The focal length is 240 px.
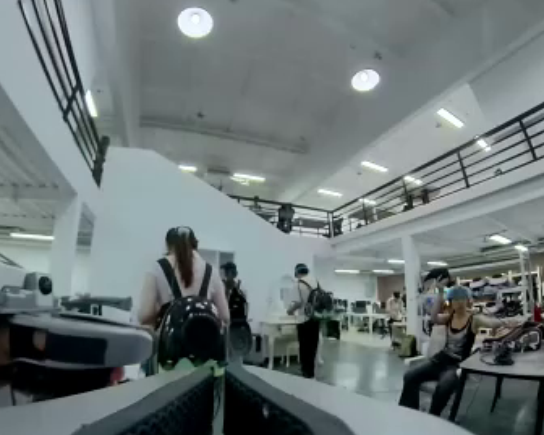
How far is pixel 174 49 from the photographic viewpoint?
4.17 m

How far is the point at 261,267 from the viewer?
4.17 meters

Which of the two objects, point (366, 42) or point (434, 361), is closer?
point (434, 361)

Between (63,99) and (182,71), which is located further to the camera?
(182,71)

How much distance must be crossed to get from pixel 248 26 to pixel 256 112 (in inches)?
90.86

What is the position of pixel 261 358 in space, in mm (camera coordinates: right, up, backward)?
(-97, -2163, -3404)

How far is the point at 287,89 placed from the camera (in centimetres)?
550.5

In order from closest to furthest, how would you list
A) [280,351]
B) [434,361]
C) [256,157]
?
[434,361]
[280,351]
[256,157]

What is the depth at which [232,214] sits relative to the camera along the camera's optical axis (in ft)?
13.60

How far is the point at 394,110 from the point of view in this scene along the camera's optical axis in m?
5.13

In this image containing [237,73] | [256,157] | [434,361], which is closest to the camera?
[434,361]

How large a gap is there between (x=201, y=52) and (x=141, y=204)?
3352mm

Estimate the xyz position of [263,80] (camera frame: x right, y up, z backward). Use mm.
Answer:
(-109, 3078, -5218)

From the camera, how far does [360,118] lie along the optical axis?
5933mm

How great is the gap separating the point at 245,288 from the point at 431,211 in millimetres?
3558

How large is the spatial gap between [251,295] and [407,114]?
4811 millimetres

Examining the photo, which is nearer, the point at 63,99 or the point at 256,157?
the point at 63,99

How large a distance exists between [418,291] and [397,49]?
469.4 centimetres

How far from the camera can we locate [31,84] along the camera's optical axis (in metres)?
1.29

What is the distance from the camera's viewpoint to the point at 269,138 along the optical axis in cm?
718.8

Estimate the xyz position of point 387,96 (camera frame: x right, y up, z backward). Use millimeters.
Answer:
(2613, 2694, -5169)

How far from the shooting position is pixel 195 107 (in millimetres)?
5765

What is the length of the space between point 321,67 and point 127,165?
4355mm
